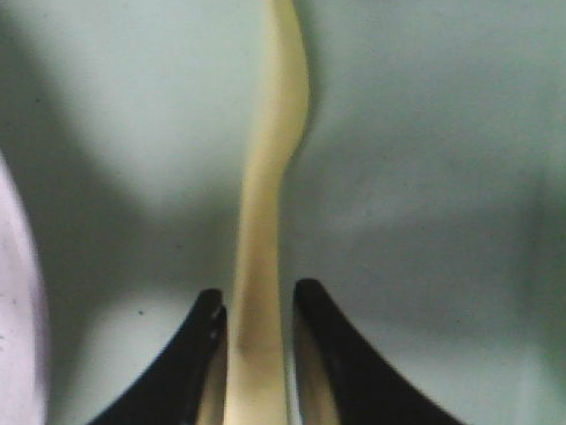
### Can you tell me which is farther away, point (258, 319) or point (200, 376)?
point (258, 319)

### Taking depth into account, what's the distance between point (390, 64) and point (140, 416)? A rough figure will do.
0.10 m

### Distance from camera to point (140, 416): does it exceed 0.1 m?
no

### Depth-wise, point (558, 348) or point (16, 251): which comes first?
point (16, 251)

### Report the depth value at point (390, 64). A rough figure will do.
0.14 m

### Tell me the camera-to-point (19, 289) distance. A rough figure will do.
0.12 m

